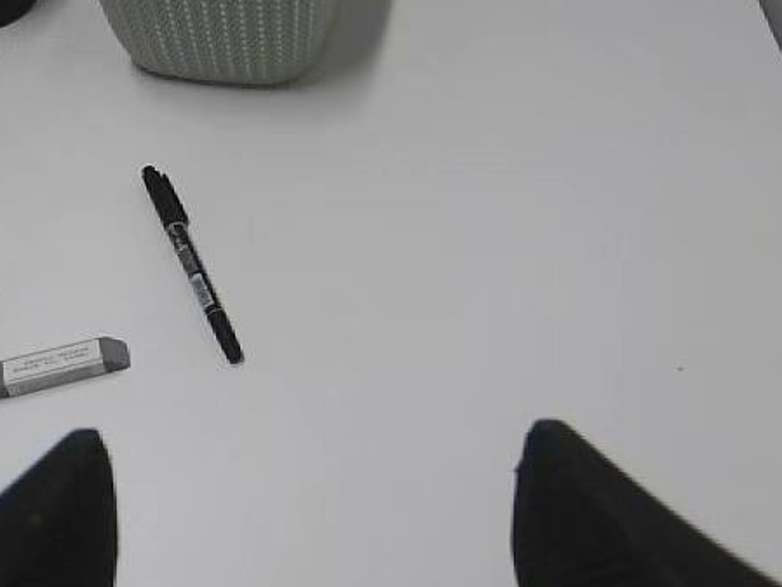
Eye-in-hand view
Query: As seen from the camera, a string stretched from the gripper to the eraser at (53, 368) would run in which direction, left or right? Return JSON.
Result: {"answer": "left"}
Query: Shifting the gripper to the camera's left: is that moving closer to the eraser at (53, 368)? Return JSON.
Result: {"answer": "yes"}
